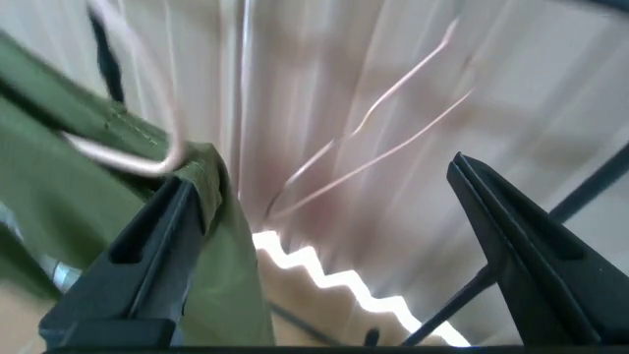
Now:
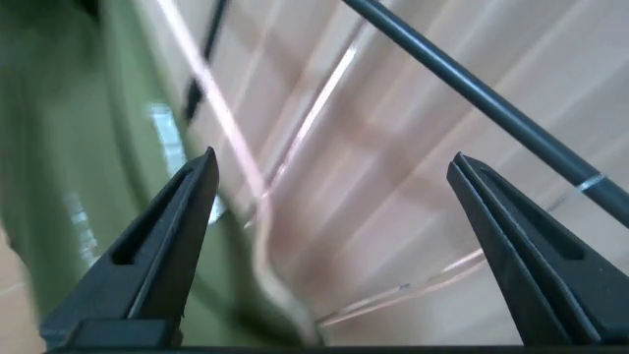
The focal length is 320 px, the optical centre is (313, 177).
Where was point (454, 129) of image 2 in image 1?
[377, 0]
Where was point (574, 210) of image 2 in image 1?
[521, 31]
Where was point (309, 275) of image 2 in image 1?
[314, 214]
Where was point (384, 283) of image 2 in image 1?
[381, 190]
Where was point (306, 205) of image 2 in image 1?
[281, 147]
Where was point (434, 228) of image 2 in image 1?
[402, 114]
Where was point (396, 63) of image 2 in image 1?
out of view
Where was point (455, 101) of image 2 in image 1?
out of view
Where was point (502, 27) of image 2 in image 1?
out of view
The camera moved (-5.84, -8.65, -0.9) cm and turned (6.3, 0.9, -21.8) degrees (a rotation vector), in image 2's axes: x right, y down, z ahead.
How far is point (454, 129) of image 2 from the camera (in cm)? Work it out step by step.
Match in image 1: (377, 0)
Lens distortion: small
With the camera's turn undone = (377, 0) rotated by (-6.3, -0.9, 21.8) degrees = (421, 76)
Shift in y = 76 − 129 = -53 px
Pixels from centre = 76 − 177 = -101 px
Depth = (focal length × move down − pixels from centre × move ahead) ÷ shift = (320 × (-8.65) − (-101) × (-0.9)) ÷ (-53) = (-2768 − 90.9) ÷ (-53) = -2858.9 ÷ (-53) = 53.9 cm
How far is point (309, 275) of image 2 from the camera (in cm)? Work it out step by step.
Match in image 1: (314, 214)
Lens distortion: small
With the camera's turn undone = (314, 214) rotated by (-6.3, -0.9, 21.8) degrees = (288, 246)
Shift in y = 246 − 275 = -29 px
Pixels from centre = 246 − 177 = 69 px
Depth = (focal length × move down − pixels from centre × move ahead) ÷ shift = (320 × (-8.65) − 69 × (-0.9)) ÷ (-29) = (-2768 − (-62.1)) ÷ (-29) = -2705.9 ÷ (-29) = 93.3 cm
